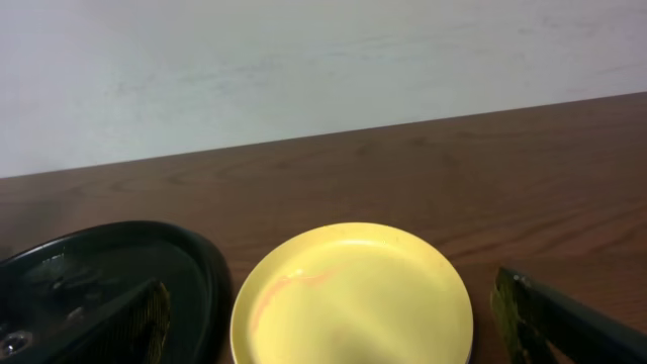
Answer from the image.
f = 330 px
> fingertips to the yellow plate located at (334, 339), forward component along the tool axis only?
The yellow plate located at (334, 339): 11.4 centimeters.
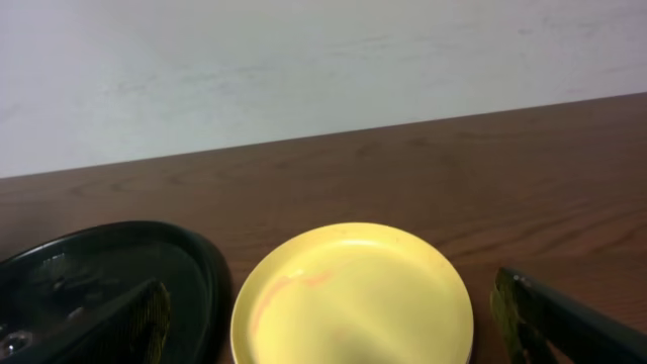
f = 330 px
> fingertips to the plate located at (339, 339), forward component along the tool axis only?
The plate located at (339, 339): 11.4 centimeters.
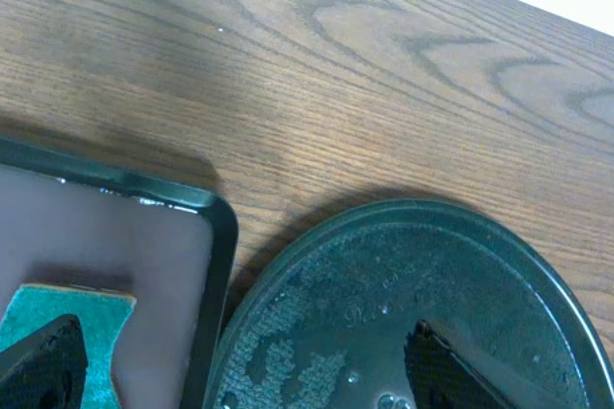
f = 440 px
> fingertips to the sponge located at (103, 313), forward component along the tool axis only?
The sponge located at (103, 313): 12.5 centimeters.
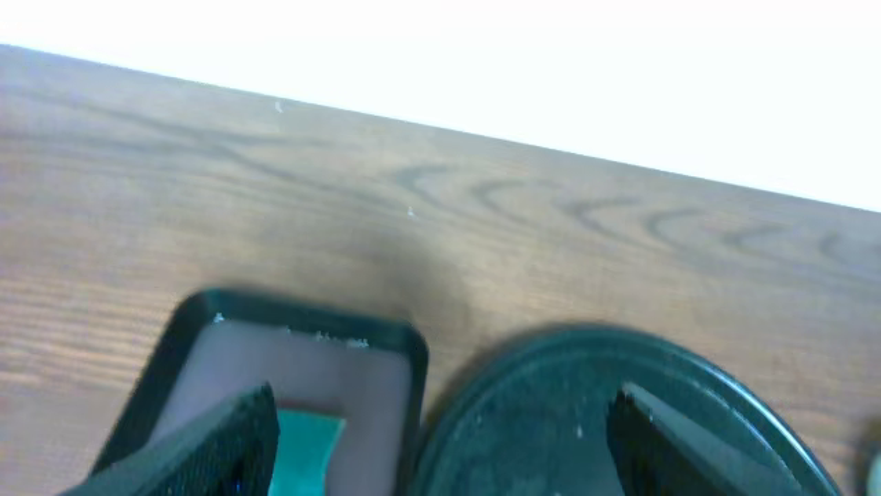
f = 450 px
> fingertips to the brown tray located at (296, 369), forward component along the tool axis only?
The brown tray located at (296, 369): 20.1 centimeters.
